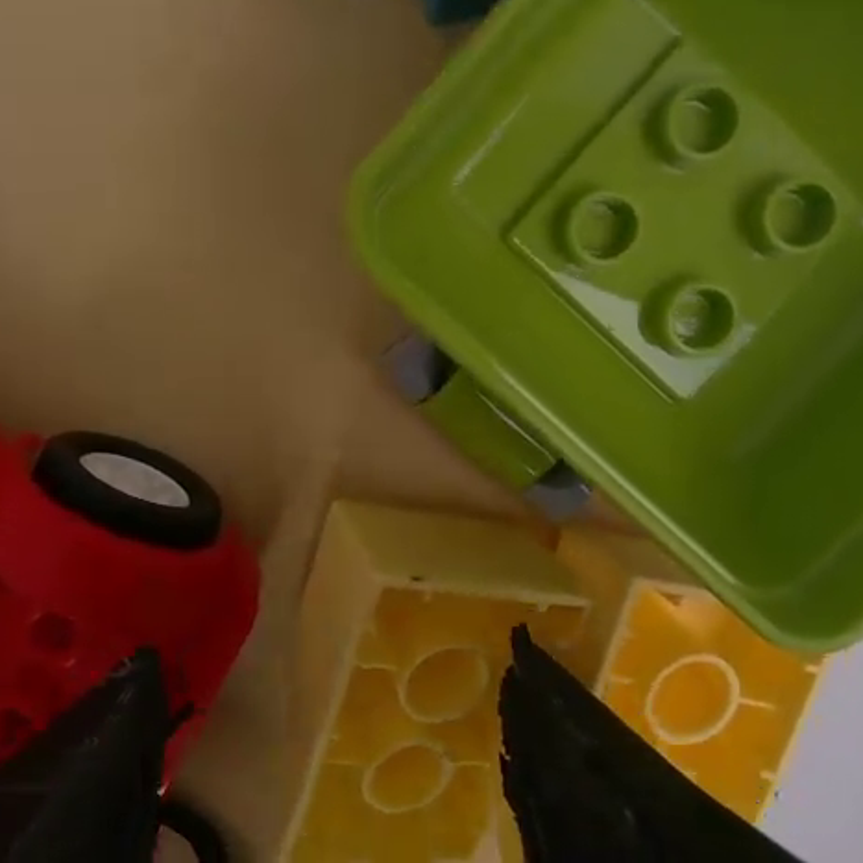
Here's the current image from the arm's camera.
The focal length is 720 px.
tool-frame planar end effector move to the green tub located at (x=461, y=198):
0.6 in to the right and 2.3 in up
the green tub located at (x=461, y=198) forward offset from the jaw tips along the approach axis:
0.8 in
